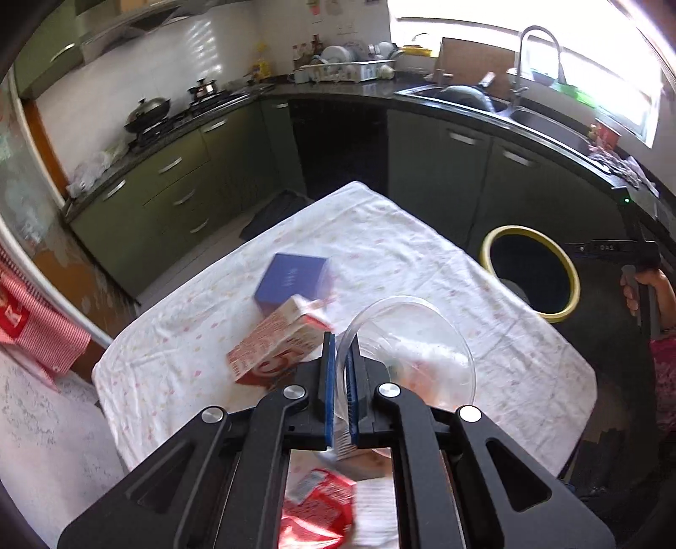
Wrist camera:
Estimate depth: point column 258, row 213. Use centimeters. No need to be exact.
169 centimeters.

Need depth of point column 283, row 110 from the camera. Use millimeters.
1174 millimeters.

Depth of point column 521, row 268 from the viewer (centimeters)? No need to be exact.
51 centimeters.

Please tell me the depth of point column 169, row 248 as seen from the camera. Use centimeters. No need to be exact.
134 centimeters.

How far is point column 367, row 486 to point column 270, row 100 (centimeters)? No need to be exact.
159 centimeters.

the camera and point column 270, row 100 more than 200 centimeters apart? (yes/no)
No.

